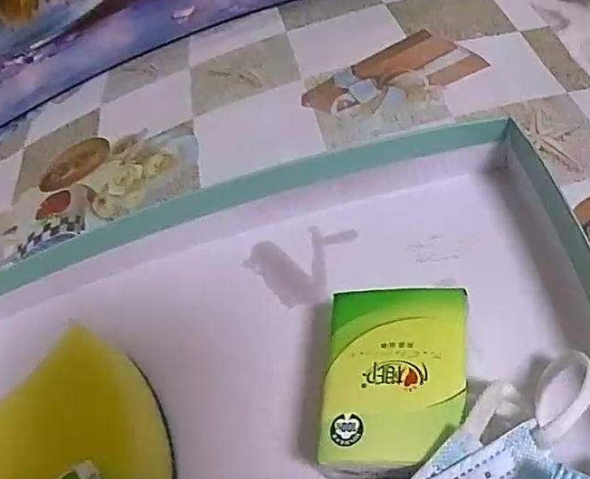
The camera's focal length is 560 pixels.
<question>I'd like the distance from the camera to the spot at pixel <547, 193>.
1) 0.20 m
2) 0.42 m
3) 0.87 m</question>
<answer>1</answer>
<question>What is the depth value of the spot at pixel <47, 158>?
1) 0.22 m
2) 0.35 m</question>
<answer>2</answer>
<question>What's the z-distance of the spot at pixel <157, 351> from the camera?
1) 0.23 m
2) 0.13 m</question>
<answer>1</answer>
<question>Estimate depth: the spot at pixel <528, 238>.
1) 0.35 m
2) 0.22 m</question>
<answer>2</answer>
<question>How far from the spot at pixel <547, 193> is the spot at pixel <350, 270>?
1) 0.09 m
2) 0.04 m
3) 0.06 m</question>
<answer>1</answer>
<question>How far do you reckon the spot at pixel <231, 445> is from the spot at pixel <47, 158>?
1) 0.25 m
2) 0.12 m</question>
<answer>1</answer>
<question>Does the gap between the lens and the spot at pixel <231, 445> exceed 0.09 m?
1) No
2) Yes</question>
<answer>2</answer>
